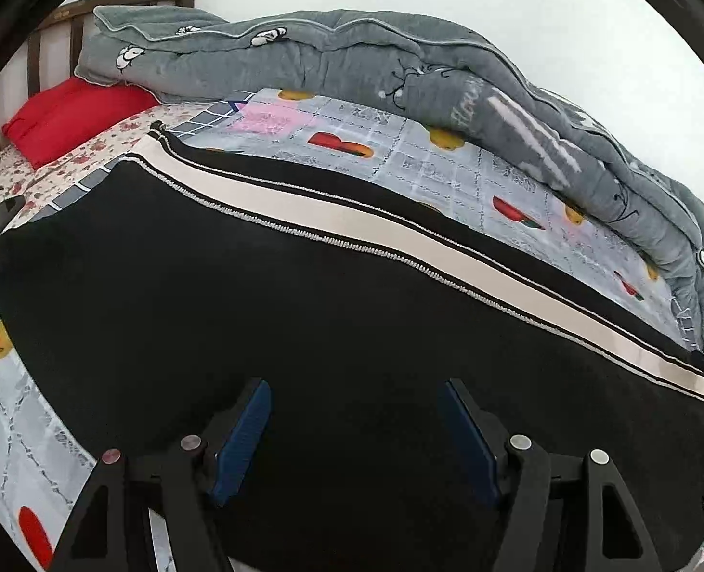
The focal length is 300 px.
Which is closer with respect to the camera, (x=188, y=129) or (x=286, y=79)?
(x=188, y=129)

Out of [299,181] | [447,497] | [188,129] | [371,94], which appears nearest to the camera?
[447,497]

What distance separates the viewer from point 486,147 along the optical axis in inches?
15.32

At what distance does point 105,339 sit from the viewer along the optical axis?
113mm

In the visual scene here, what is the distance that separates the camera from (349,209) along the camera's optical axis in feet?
0.664

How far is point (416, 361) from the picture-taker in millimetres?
144

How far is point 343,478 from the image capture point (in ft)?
0.334

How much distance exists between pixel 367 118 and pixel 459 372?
0.383 m

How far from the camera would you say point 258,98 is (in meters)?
0.380

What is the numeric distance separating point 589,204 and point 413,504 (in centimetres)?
49.9

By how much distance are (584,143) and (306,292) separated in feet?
1.602

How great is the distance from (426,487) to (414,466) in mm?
11

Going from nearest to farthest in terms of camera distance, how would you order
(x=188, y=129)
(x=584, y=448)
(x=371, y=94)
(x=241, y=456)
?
(x=241, y=456), (x=584, y=448), (x=188, y=129), (x=371, y=94)

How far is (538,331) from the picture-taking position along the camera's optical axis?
0.171m

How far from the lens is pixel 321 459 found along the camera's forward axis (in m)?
0.106

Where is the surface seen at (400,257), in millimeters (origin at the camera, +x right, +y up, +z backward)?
(31, 18, -185)

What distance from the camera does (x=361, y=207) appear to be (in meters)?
0.205

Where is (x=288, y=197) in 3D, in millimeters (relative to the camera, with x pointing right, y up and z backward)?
(-45, 63, -201)

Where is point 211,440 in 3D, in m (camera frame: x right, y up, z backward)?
(-0.040, -0.043, -0.069)

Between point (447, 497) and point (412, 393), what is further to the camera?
point (412, 393)

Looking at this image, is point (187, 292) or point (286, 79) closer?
point (187, 292)

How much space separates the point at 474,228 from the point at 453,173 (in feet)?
0.417

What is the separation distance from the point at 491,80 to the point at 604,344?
402 millimetres
